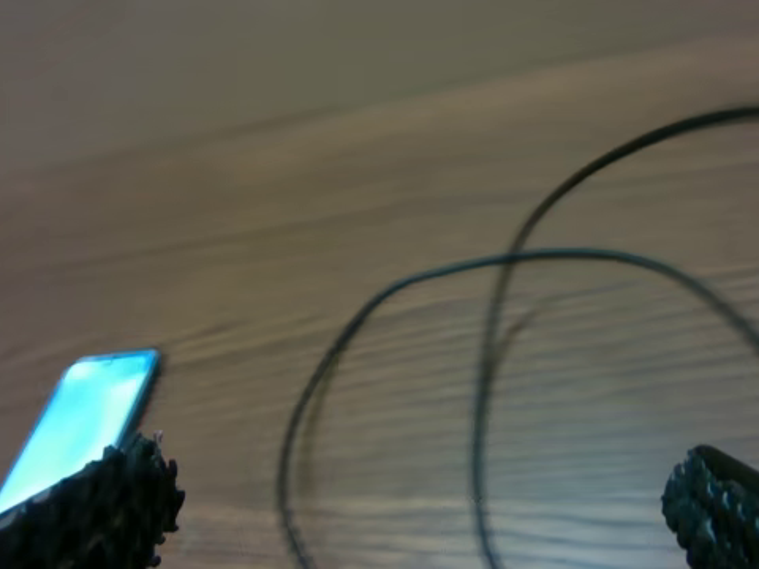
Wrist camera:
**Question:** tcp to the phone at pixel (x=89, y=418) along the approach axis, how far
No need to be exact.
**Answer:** 0.18 m.

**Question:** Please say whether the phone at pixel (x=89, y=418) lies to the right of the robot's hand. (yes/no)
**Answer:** No.

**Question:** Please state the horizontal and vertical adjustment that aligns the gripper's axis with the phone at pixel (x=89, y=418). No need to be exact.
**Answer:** Left by 0.22 m, down by 0.14 m.

